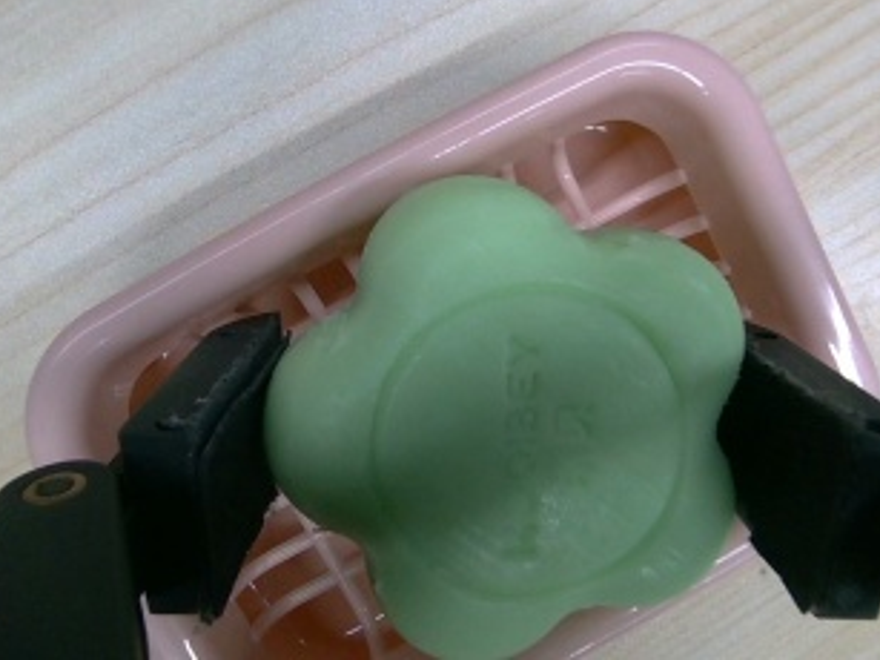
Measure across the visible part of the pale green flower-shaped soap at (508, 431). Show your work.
True size ≈ 5.9 cm
Opposite edges: (288, 354), (732, 510)
Size in pixels = √((732 - 288)² + (510 - 354)²) = 471 px
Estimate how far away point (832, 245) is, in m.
0.130
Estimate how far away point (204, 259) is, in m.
0.092
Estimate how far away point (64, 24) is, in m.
0.116
